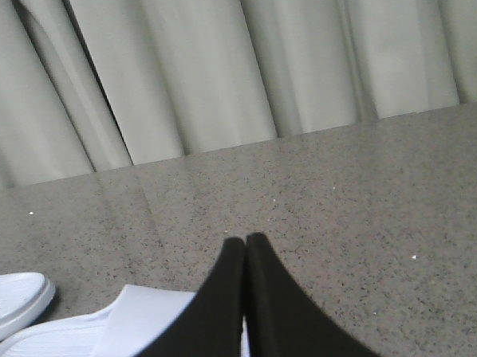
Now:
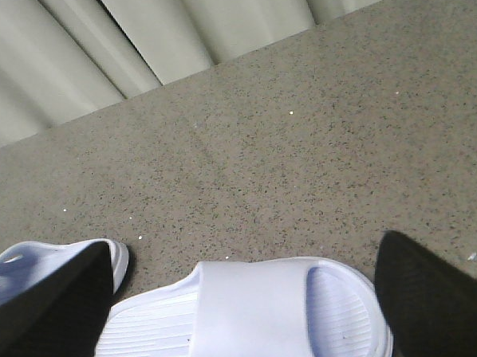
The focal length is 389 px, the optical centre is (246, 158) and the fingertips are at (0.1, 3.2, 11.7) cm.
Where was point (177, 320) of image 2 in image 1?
[86, 347]
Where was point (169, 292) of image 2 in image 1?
[86, 321]
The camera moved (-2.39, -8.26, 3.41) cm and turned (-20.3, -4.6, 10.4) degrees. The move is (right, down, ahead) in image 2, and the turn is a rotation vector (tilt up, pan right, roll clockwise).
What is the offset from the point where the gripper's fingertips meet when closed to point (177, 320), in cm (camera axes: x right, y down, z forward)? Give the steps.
In image 1: (86, 347)
Lens distortion: small
Corrected for the turn = (86, 347) rotated by (20.3, 4.6, -10.4) degrees = (156, 213)
Disparity in y = 213 - 320 = -107 px
Pixels from centre = 213 - 158 = 55 px
Depth = (focal length · move down - pixels from centre · move ahead) / disparity = (389 · (-8.26) - 55 · 3.41) / (-107) = (-3213.14 - 187.55) / (-107) = -3400.69 / (-107) = 31.8 cm
Right of the camera = (x - centre x) · depth / focal length = (177 - 246) · 31.8 / 389 = -5.6 cm
Down from the camera = (y - centre y) · depth / focal length = (320 - 158) · 31.8 / 389 = 13.2 cm
From the fingertips = (right, down, depth) - fingertips = (-5.6, 13.2, 31.8) - (0.1, 3.2, 11.7) = (-5.7, 10.0, 20.1) cm
Between the fingers? no
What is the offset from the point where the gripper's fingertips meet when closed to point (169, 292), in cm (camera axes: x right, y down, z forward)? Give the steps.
In image 1: (86, 321)
Lens distortion: small
Corrected for the turn = (86, 321) rotated by (20.3, 4.6, -10.4) degrees = (150, 193)
Disparity in y = 193 - 292 = -99 px
Pixels from centre = 193 - 158 = 35 px
Depth = (focal length · move down - pixels from centre · move ahead) / disparity = (389 · (-8.26) - 35 · 3.41) / (-99) = (-3213.14 - 119.35) / (-99) = -3332.49 / (-99) = 33.7 cm
Right of the camera = (x - centre x) · depth / focal length = (169 - 246) · 33.7 / 389 = -6.7 cm
Down from the camera = (y - centre y) · depth / focal length = (292 - 158) · 33.7 / 389 = 11.6 cm
From the fingertips = (right, down, depth) - fingertips = (-6.7, 11.6, 33.7) - (0.1, 3.2, 11.7) = (-6.8, 8.4, 22.0) cm
Between the fingers? no
